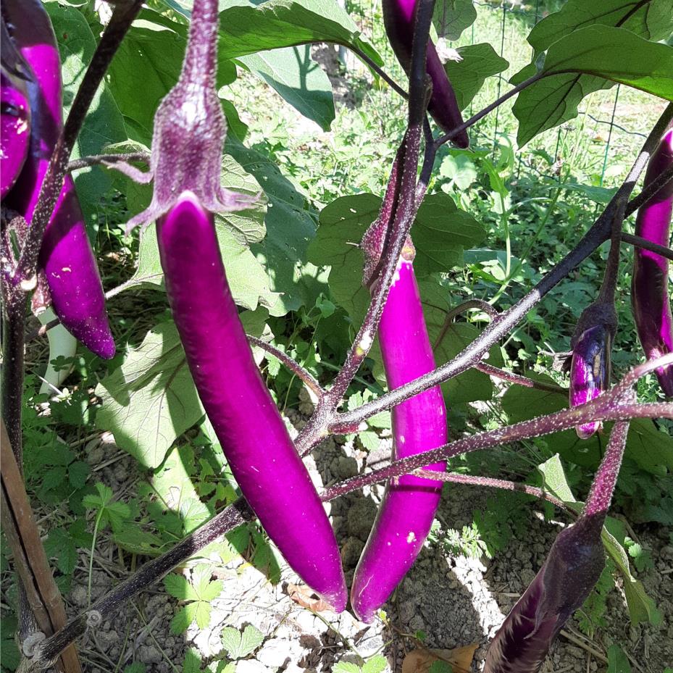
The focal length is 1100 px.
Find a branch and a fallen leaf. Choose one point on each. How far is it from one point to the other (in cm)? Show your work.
Branch: at (509, 437), depth: about 52.9 cm
Fallen leaf: at (307, 598), depth: about 84.8 cm
Offset across the image: about 18.7 cm
Depth offset = 84.8 - 52.9 = 31.9 cm
Straight-line distance = sqrt(offset across the image^2 + depth offset^2) = sqrt(18.7^2 + 31.9^2) = 37.0 cm
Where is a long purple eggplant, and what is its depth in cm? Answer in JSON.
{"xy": [243, 400], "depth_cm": 50.4}
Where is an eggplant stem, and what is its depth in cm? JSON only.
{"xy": [492, 485], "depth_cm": 61.9}
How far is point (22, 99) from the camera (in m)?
0.48
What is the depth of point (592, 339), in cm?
61.2
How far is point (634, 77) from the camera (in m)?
0.62
